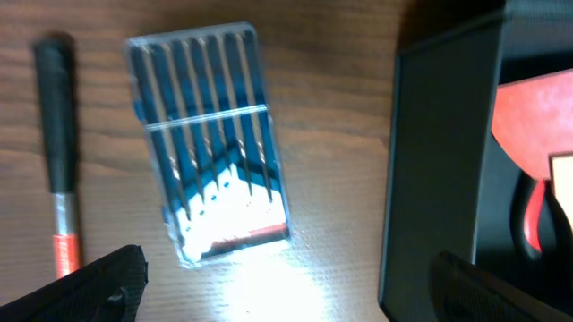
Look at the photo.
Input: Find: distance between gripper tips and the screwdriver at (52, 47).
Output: 164 mm
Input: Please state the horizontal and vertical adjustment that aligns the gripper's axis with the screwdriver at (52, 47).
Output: left by 123 mm / up by 60 mm
